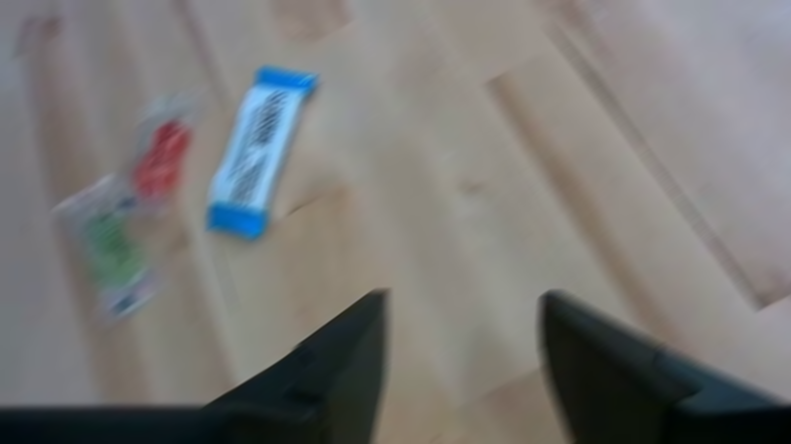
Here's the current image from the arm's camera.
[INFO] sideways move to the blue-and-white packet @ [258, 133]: left: 10.3 cm
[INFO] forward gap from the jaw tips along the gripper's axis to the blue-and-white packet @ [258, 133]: 14.3 cm
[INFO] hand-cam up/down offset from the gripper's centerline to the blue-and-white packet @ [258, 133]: up: 2.6 cm
